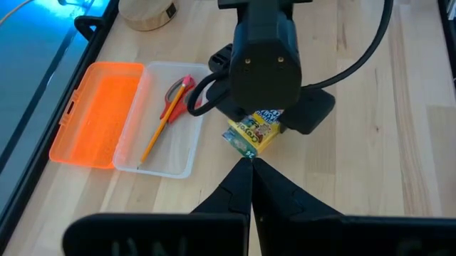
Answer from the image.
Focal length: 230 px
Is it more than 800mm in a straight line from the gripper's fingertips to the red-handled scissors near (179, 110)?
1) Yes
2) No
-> 2)
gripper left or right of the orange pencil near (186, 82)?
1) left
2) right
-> 2)
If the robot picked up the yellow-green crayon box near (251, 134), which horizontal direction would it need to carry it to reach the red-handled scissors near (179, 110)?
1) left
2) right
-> 1)
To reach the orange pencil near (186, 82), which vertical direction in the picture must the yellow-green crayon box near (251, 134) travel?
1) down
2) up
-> 2)
